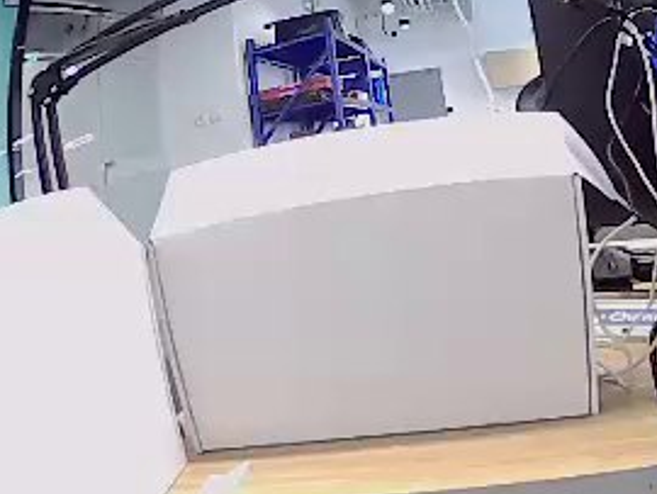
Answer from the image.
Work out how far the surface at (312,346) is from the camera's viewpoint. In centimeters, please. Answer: Approx. 53.4 centimeters
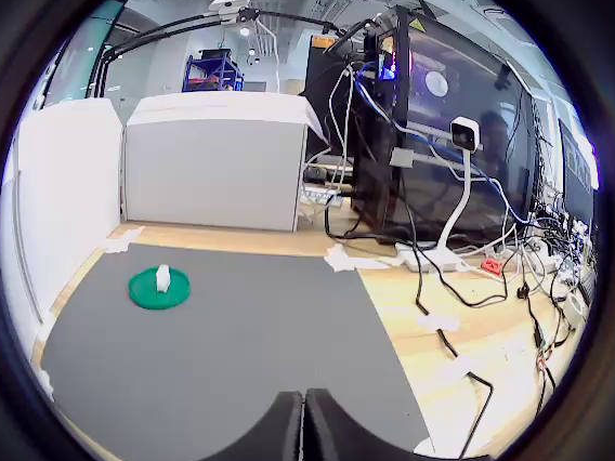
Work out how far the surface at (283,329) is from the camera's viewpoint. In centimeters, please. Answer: Approx. 29.3 centimeters
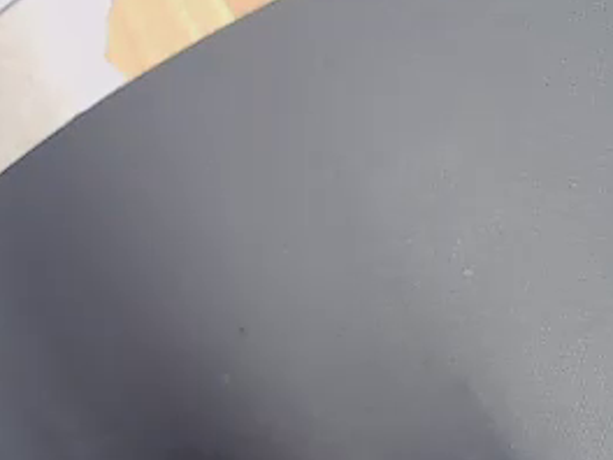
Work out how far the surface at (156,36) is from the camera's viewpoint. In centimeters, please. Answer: Approx. 9.3 centimeters
